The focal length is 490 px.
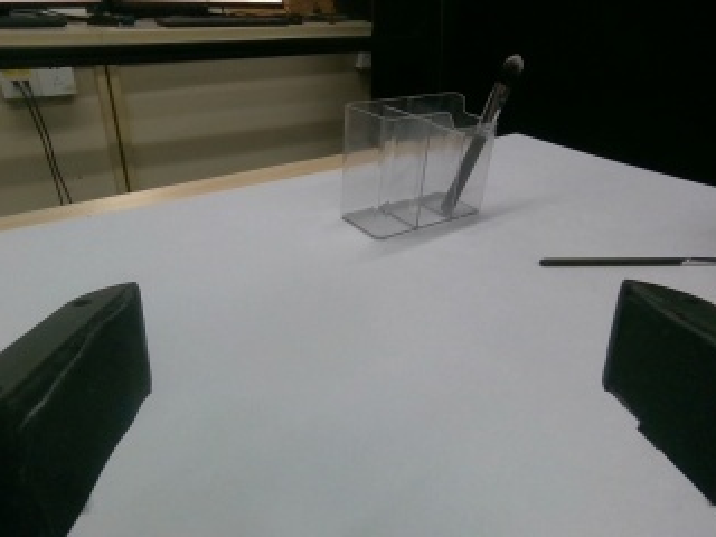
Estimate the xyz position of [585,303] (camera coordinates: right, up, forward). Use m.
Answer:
(0.154, -0.024, 0.340)

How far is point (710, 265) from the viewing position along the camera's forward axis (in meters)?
0.401

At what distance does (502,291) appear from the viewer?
0.347m

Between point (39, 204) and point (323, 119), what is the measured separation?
3.339 feet

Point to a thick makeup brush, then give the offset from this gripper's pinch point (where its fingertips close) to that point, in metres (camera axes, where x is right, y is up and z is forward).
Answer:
(479,126), offset (0.100, 0.128, 0.304)

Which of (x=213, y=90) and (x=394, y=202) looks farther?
(x=213, y=90)

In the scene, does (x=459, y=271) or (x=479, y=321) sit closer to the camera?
(x=479, y=321)

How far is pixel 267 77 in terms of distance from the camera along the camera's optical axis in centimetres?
163.2

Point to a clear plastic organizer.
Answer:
(412, 164)

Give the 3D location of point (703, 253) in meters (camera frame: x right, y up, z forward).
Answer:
(0.287, 0.012, 0.420)

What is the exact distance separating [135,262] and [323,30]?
1.267 meters

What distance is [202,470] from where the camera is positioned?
204 millimetres

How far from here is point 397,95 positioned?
1.492 meters

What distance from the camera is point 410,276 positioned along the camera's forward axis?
35.8cm

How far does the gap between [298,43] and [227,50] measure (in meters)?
0.205

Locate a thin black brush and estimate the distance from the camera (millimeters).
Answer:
[627, 262], 392 millimeters

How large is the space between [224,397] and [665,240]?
1.310ft

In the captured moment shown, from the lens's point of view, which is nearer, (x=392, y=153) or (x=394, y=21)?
(x=392, y=153)

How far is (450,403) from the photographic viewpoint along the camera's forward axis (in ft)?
0.817

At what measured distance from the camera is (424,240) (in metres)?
0.411
